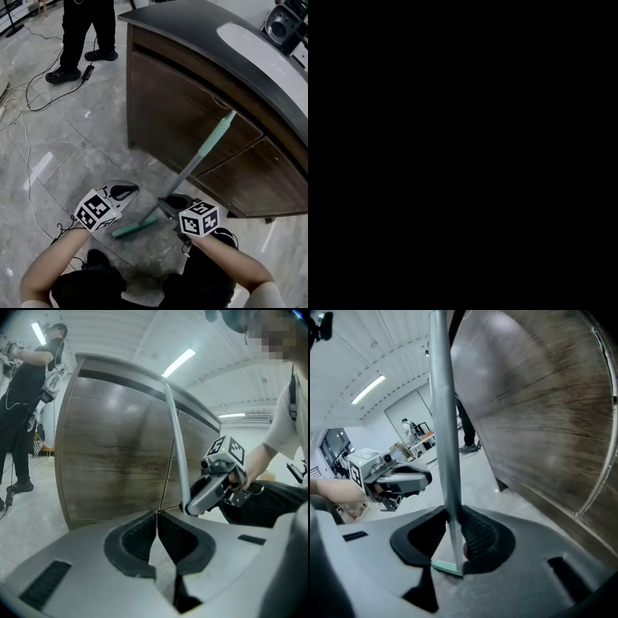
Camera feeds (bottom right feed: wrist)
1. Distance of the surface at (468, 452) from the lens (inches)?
49.3 in
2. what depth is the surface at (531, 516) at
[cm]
34.1 cm
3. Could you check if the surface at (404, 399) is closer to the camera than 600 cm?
yes
